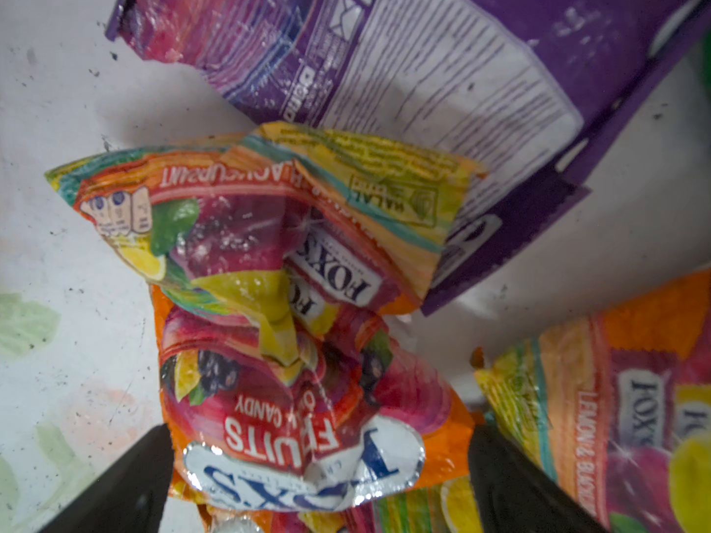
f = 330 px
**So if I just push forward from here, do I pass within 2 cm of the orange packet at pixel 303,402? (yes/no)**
Yes

